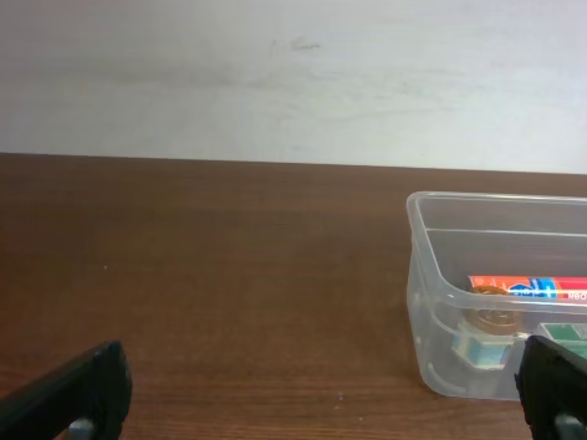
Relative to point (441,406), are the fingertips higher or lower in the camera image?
higher
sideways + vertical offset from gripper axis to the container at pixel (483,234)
right by 5.3 inches, down by 3.7 inches
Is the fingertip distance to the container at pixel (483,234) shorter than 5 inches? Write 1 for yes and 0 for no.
0
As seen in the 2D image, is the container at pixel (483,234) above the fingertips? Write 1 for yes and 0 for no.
1
